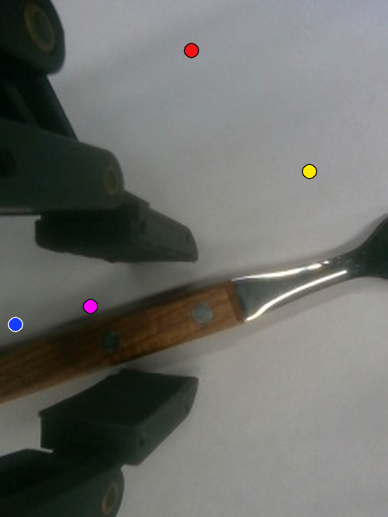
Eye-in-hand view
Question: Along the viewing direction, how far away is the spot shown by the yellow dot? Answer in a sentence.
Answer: As far as I can tell, the spot shown by the yellow dot is 4.5 in from the camera.

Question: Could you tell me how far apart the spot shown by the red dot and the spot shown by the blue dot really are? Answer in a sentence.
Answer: A string stretched from the spot shown by the red dot to the spot shown by the blue dot would measure 4.1 in.

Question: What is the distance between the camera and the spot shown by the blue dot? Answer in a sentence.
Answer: In this image, the depth of the spot shown by the blue dot is roughly 4.3 in.

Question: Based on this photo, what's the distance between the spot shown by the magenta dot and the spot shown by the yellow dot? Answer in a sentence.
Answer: The spot shown by the magenta dot and the spot shown by the yellow dot sit about 3.2 in from each other.

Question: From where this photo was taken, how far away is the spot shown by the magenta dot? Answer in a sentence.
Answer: The camera is separated from the spot shown by the magenta dot by 4.3 in.

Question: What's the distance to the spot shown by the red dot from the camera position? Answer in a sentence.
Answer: The z-distance from the camera to the spot shown by the red dot is 4.7 in.

